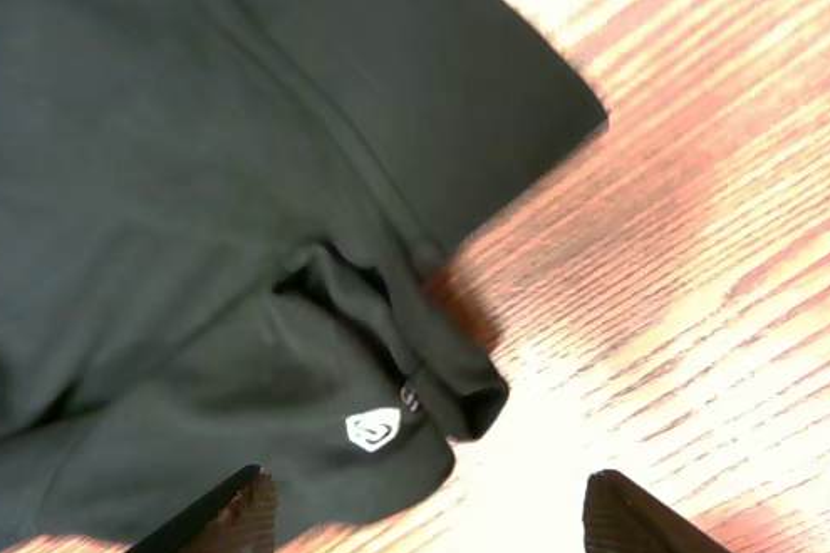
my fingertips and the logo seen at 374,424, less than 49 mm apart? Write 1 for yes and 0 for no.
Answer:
0
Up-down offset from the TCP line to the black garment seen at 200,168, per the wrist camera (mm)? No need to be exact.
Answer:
Up by 32 mm.
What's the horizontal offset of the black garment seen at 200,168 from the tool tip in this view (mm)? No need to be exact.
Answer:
Left by 83 mm.
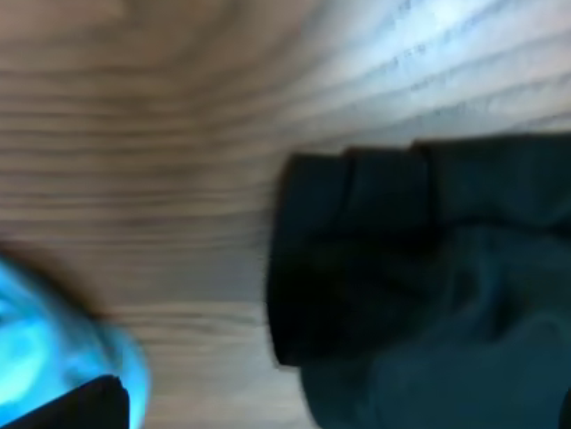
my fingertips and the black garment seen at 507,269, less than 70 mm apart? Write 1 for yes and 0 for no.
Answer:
0
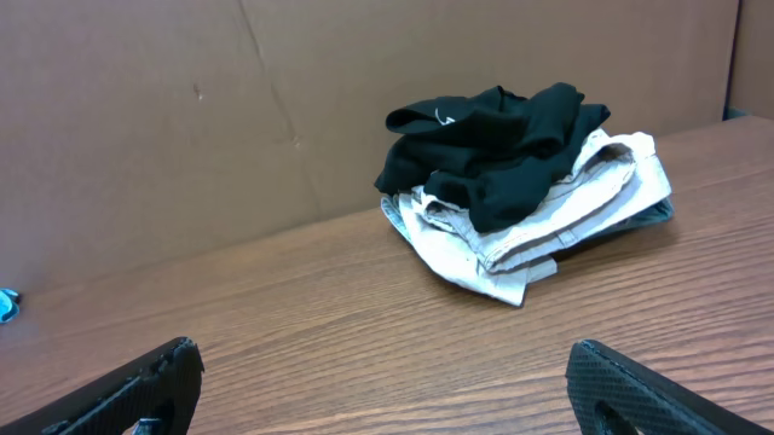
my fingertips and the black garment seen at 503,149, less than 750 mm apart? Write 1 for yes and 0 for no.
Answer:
1
